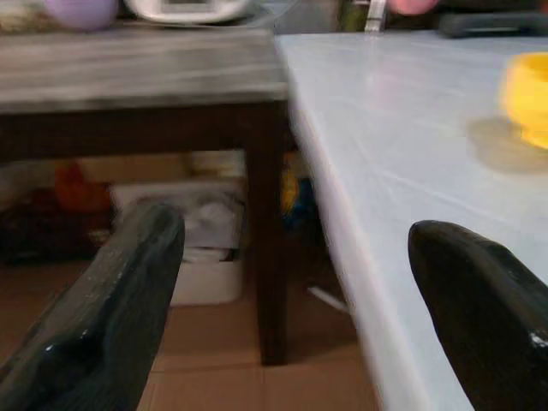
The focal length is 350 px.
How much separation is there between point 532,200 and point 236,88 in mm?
315

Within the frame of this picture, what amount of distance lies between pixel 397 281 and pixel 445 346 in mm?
86

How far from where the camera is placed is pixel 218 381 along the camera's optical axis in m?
0.837

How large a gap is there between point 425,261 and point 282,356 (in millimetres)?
831

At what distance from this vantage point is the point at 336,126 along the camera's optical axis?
1.022ft

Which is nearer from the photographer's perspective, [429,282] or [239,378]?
[429,282]

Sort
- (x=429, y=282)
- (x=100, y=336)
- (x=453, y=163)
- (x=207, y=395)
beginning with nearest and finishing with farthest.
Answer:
1. (x=100, y=336)
2. (x=429, y=282)
3. (x=453, y=163)
4. (x=207, y=395)

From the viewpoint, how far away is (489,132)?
29.6 centimetres

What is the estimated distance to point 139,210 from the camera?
92 mm

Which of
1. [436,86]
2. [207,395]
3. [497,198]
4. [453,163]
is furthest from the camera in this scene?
[207,395]

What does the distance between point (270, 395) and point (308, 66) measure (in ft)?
2.368

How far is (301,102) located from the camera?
1.241 feet

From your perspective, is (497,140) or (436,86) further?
(436,86)

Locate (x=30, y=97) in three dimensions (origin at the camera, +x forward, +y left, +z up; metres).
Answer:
(0.393, 0.279, 0.123)

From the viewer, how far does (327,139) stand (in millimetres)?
298

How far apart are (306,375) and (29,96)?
0.787m

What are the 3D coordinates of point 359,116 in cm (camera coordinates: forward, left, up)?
(33.0, -7.9, 8.5)

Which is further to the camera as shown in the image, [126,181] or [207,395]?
[126,181]

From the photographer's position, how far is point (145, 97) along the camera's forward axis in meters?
0.399

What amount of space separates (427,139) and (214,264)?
679 millimetres

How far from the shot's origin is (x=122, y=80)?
0.437 m

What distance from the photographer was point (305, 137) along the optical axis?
34.9 centimetres

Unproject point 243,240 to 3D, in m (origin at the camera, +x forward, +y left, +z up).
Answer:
(0.944, 0.088, -0.093)
